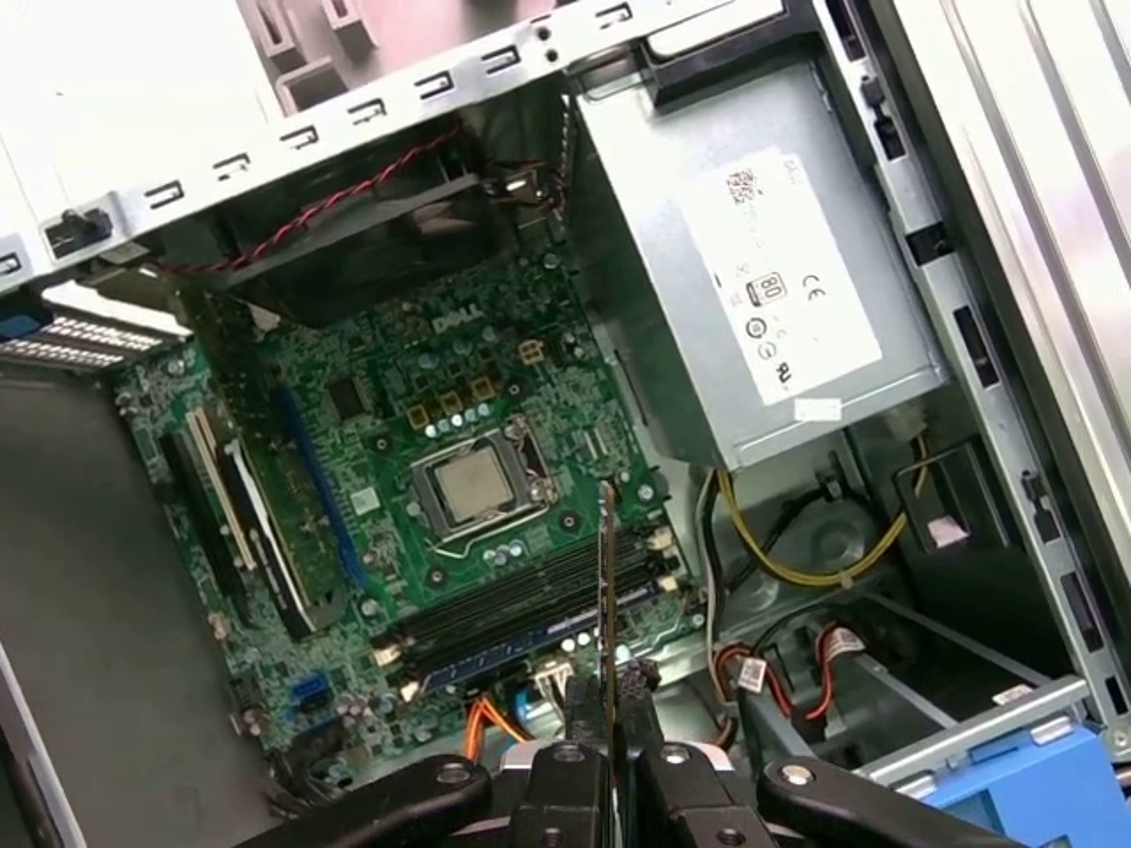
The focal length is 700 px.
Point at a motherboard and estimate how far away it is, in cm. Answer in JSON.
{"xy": [379, 481], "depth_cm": 36.7}
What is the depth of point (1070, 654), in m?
0.226
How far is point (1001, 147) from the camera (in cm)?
21.1
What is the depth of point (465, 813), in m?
0.103
